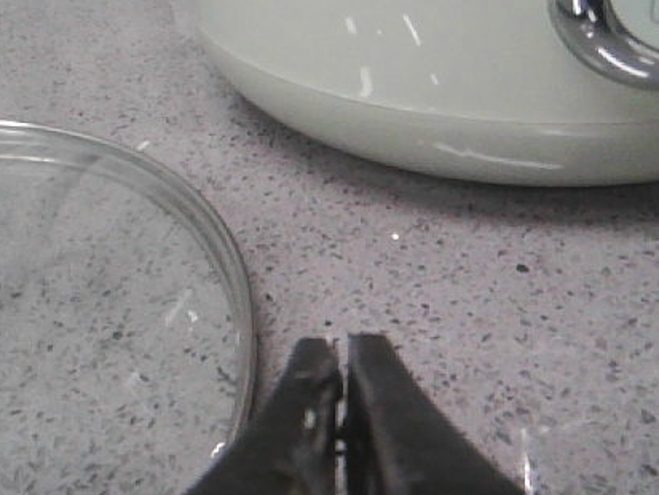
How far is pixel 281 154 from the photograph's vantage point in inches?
10.47

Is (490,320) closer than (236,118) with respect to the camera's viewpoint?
Yes

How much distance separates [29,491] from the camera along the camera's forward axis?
0.166 m

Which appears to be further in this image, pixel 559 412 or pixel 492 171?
pixel 492 171

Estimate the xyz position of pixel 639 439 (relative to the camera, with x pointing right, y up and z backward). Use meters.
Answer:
(0.064, -0.040, -0.166)

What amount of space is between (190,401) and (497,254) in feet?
0.299

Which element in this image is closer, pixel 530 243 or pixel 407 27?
pixel 407 27

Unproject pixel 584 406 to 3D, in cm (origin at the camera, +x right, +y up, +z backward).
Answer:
(5.5, -3.4, -17.3)

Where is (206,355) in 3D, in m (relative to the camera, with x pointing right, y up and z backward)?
(-0.030, -0.026, -0.193)

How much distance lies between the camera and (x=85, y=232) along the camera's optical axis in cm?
23.6

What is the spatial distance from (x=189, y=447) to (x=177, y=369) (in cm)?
2.3

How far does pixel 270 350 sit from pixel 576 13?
0.340 feet

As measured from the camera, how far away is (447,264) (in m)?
0.214

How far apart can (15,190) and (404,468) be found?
8.44 inches

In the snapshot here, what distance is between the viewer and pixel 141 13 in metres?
0.382

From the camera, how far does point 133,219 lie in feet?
0.788

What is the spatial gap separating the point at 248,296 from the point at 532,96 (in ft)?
0.286

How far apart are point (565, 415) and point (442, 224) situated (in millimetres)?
73

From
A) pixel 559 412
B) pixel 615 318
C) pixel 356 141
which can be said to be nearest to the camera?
pixel 559 412

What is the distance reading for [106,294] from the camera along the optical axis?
0.213 meters

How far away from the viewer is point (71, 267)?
22.4cm

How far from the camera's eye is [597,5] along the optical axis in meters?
0.162

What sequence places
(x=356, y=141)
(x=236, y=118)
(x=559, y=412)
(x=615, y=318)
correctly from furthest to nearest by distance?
(x=236, y=118) > (x=356, y=141) > (x=615, y=318) > (x=559, y=412)
